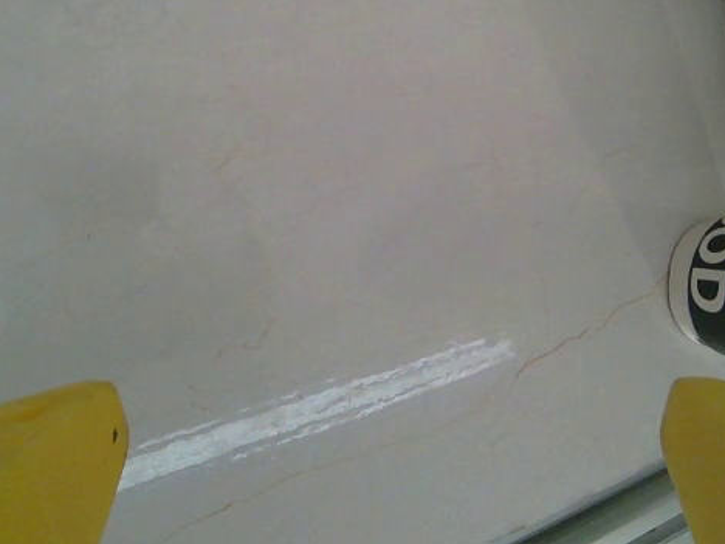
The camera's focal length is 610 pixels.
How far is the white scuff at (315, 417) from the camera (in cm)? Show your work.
Actual size ≈ 1.3 cm
Opposite edges: (309, 396), (320, 432)
Apparent size = √((320 − 309)² + (432 − 396)²) = 38 px
Distance = focal length × actual size ÷ apparent size = 610 × 1.3 ÷ 38 = 20.9 cm
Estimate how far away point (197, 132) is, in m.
0.196
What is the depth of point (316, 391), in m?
0.211
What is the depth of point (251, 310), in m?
0.202
